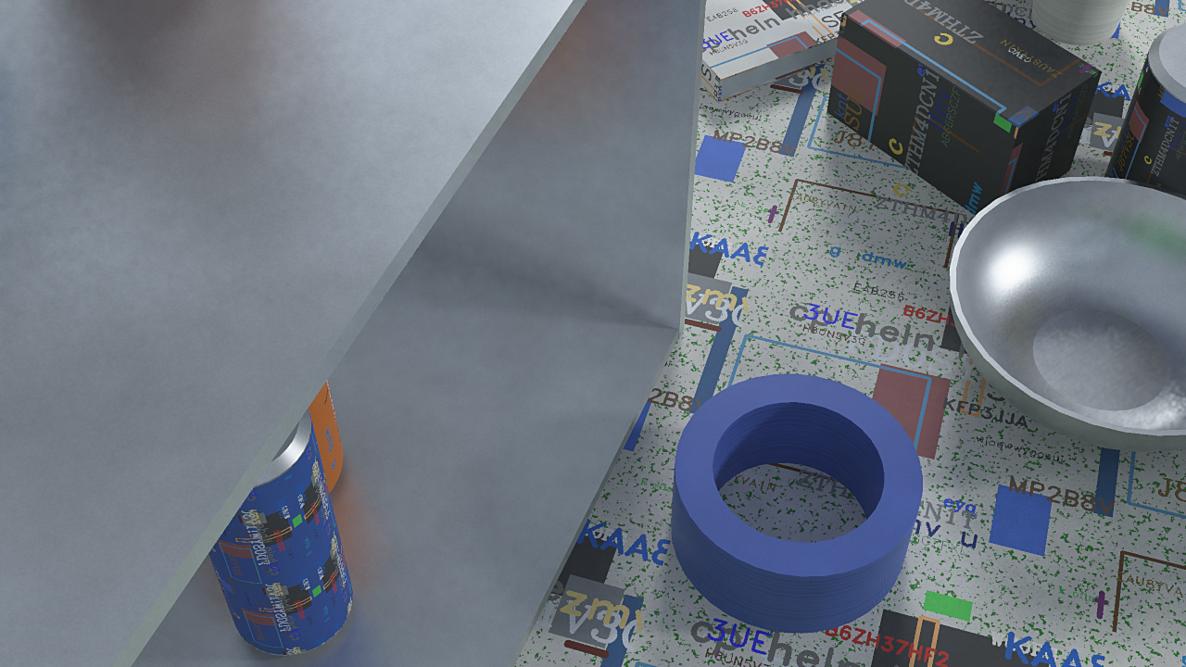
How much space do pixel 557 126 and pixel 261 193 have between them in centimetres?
30.0

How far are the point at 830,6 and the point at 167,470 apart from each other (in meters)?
0.668

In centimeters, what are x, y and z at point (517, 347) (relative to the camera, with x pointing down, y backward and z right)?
(0.7, -76.1, -3.8)

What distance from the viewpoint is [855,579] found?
63.7 centimetres

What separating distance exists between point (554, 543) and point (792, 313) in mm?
191

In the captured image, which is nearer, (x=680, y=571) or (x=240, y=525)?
(x=240, y=525)

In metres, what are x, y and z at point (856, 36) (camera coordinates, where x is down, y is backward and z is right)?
(-0.166, -0.833, 0.147)

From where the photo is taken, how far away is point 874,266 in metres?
0.808

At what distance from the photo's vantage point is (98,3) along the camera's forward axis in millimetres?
467

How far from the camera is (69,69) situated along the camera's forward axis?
44.7cm

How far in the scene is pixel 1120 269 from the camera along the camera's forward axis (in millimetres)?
789

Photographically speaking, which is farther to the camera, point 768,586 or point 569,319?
point 569,319

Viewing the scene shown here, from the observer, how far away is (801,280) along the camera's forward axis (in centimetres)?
80.2

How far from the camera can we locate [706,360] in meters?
0.765

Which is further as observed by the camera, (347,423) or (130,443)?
(347,423)

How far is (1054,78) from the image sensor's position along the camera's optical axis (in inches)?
31.31

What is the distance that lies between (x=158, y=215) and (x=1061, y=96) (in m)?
0.534
